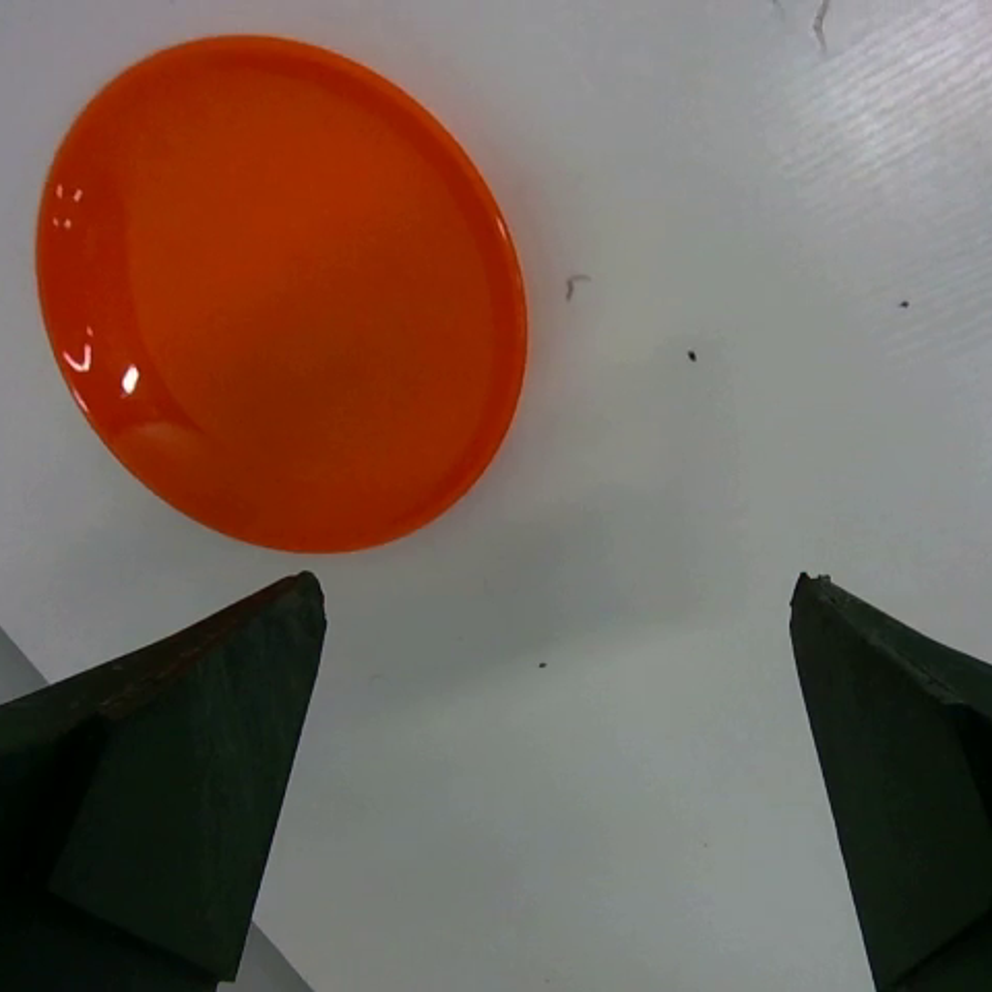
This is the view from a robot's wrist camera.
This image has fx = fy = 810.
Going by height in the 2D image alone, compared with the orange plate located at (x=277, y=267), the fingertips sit lower.
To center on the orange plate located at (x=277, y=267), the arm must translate left.
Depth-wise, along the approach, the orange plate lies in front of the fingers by 12.8 centimetres.
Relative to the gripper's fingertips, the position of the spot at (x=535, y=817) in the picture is lower.
